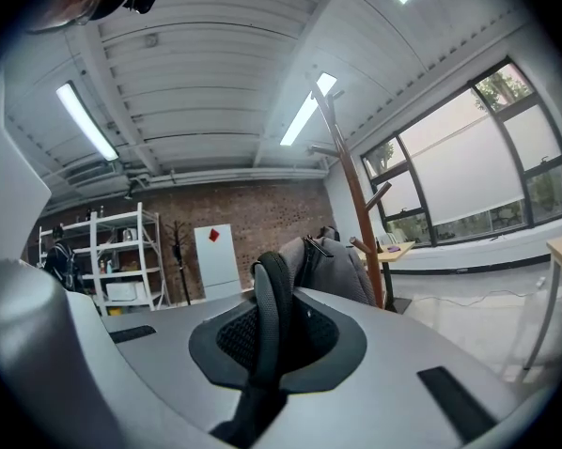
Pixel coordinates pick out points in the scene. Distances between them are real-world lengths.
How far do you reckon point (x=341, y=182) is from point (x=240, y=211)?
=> Around 240 cm, point to point.
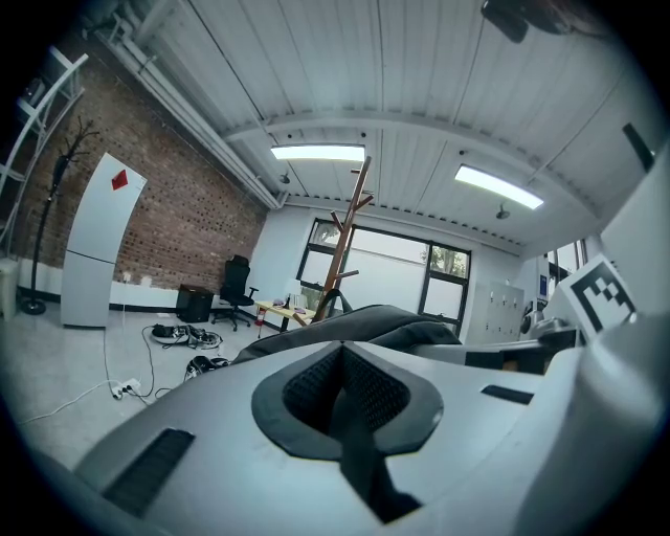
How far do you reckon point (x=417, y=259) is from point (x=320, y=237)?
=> Around 206 cm, point to point.
